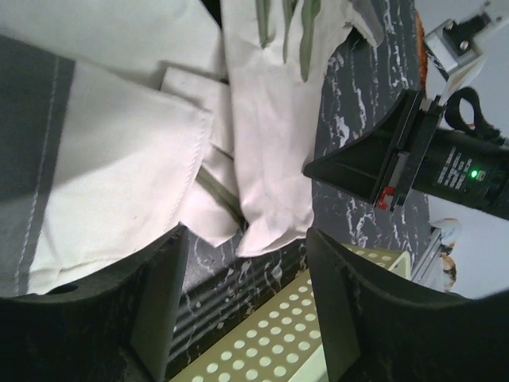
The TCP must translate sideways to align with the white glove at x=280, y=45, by 26 millimeters right.
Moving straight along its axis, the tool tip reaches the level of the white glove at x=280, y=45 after 185 millimeters.
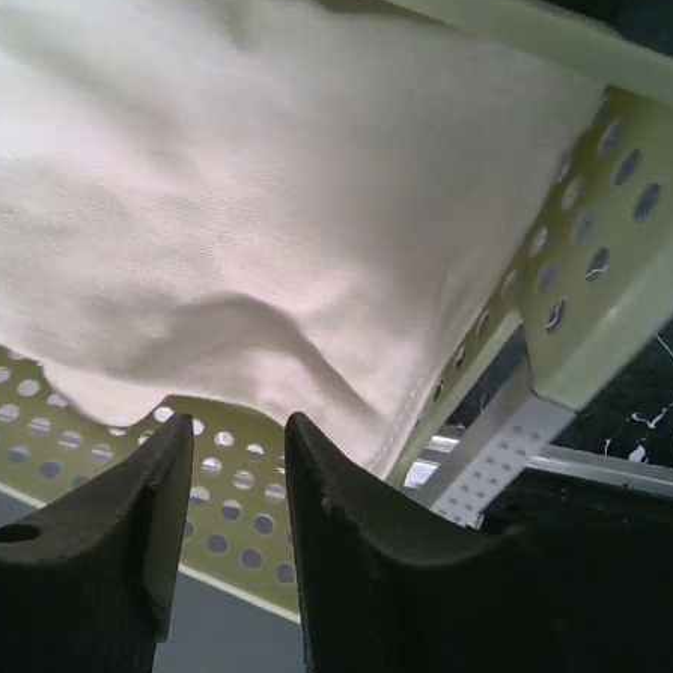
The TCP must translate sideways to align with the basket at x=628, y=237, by 74 millimeters right.
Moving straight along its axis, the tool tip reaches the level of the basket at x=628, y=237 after 6 millimeters.
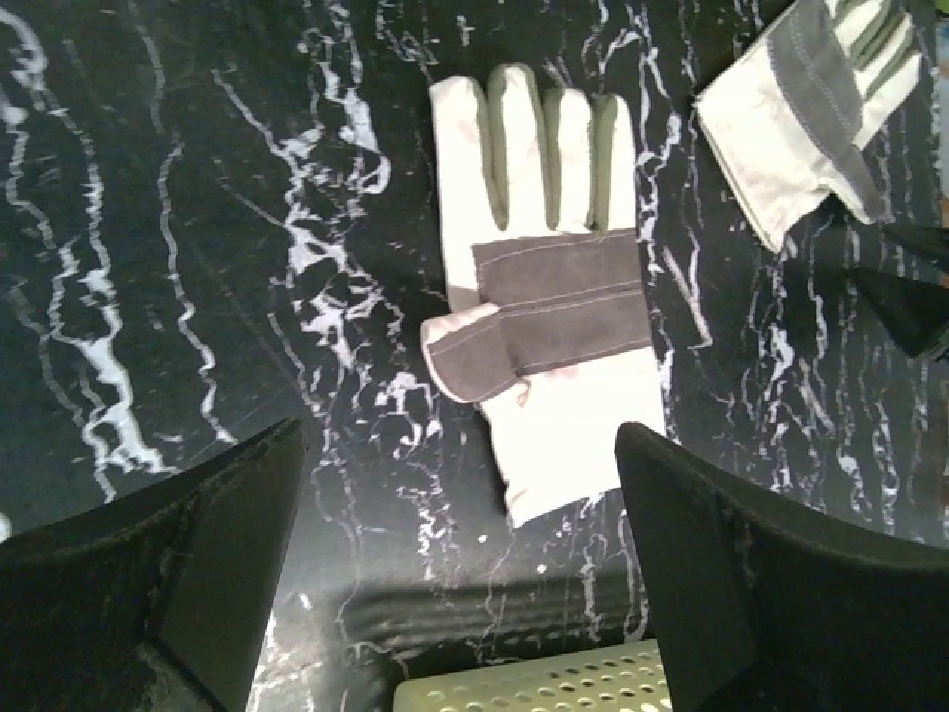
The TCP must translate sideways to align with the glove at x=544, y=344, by 46 millimeters right.
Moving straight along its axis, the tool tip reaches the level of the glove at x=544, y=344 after 141 millimeters.
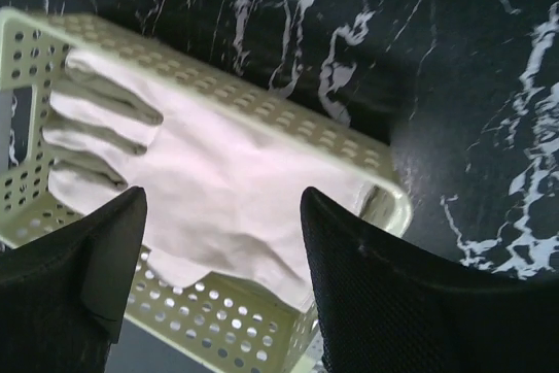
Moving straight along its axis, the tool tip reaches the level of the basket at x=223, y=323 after 24 millimeters.
